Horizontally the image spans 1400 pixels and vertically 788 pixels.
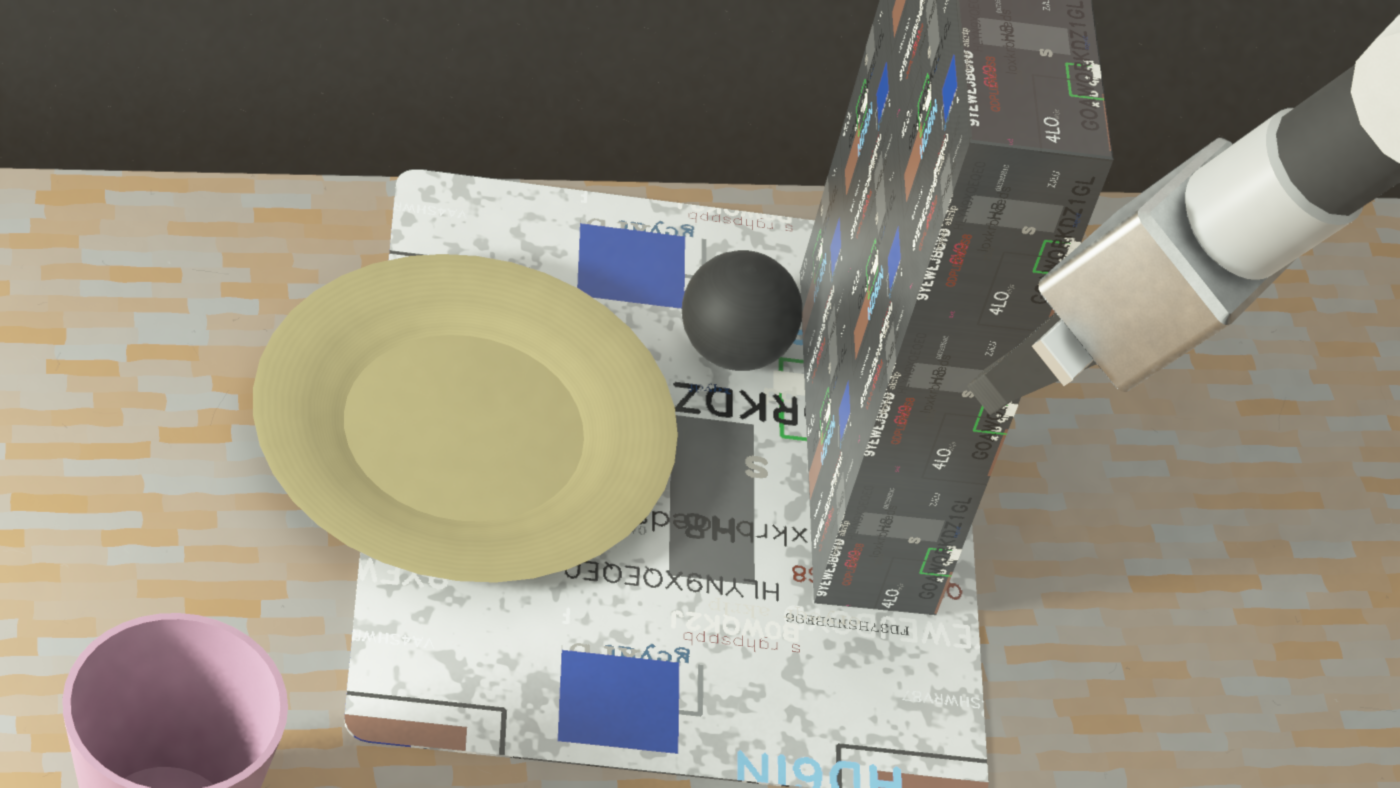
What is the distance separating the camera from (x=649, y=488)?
143.1 cm

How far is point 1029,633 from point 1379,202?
1.216ft

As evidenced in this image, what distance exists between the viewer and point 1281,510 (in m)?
1.510

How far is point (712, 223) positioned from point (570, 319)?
111 millimetres

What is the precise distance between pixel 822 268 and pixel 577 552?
0.632 ft

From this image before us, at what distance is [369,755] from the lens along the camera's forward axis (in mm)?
1331

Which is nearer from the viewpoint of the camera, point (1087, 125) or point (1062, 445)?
point (1087, 125)

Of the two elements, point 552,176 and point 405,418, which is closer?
point 405,418

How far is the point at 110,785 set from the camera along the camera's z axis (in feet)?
3.943

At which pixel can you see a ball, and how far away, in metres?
[742, 310], 1.463 metres

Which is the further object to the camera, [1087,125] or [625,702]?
[625,702]

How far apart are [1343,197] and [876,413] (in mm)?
298

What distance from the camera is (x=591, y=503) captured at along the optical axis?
1424 mm

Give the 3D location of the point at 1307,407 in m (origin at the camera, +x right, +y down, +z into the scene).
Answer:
(0.297, 0.007, 1.557)

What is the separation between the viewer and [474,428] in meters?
1.448

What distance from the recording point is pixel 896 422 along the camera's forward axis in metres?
1.327

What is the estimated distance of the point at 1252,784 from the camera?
4.599ft

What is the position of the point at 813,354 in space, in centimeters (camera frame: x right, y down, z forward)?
(5.3, -1.8, 149.0)
